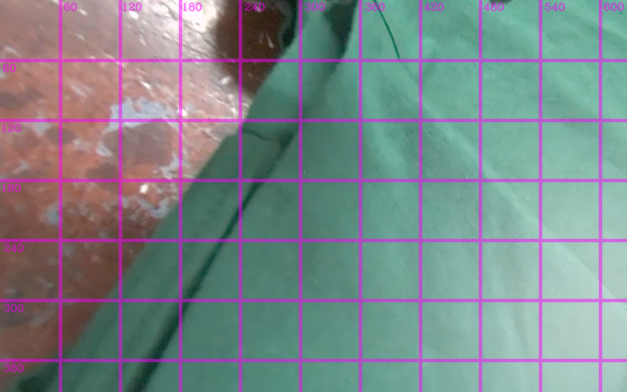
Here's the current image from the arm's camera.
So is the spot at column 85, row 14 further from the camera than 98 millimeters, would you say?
yes
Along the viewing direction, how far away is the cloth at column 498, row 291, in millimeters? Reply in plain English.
The cloth at column 498, row 291 appears at a camera distance of 157 millimeters.
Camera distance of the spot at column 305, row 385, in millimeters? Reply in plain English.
Judging by eye, the spot at column 305, row 385 is 132 millimeters from the camera.
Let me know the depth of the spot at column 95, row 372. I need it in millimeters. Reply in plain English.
The spot at column 95, row 372 is at a depth of 125 millimeters.
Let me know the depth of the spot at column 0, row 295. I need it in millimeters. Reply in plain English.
From the lens, the spot at column 0, row 295 is about 137 millimeters away.
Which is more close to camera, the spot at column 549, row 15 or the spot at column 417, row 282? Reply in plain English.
Comparing the spot at column 549, row 15 and the spot at column 417, row 282, the smaller distance from the camera belongs to the spot at column 417, row 282.
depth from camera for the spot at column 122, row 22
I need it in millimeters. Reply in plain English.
Seen from the camera, the spot at column 122, row 22 lies at a depth of 162 millimeters.
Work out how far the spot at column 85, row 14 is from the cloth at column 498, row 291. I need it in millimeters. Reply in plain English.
As the crow flies, the spot at column 85, row 14 to the cloth at column 498, row 291 is 157 millimeters.
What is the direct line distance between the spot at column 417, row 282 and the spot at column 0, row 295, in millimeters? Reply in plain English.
Measured point to point, the spot at column 417, row 282 and the spot at column 0, row 295 are 113 millimeters apart.
